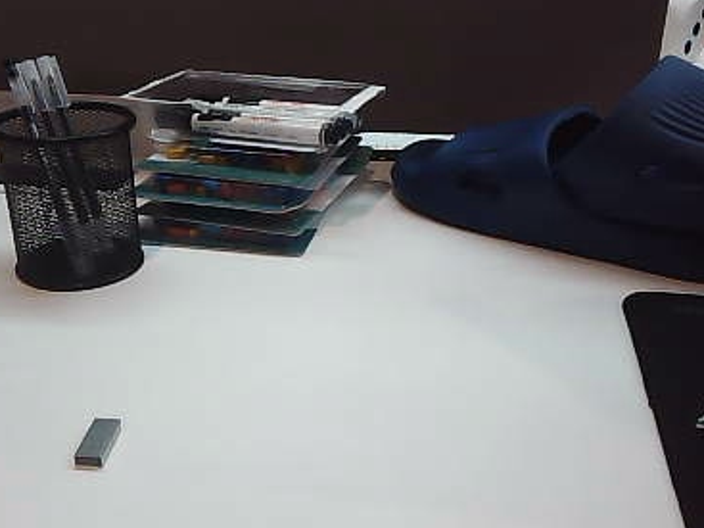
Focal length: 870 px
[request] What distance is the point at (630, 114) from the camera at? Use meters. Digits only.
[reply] 0.55
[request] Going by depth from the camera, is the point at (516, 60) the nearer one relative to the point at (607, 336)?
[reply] nope
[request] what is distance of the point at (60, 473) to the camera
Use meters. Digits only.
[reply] 0.37
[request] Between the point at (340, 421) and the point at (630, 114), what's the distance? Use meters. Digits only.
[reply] 0.28
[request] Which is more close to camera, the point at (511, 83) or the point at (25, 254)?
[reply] point at (25, 254)
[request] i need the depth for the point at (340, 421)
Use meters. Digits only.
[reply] 0.41
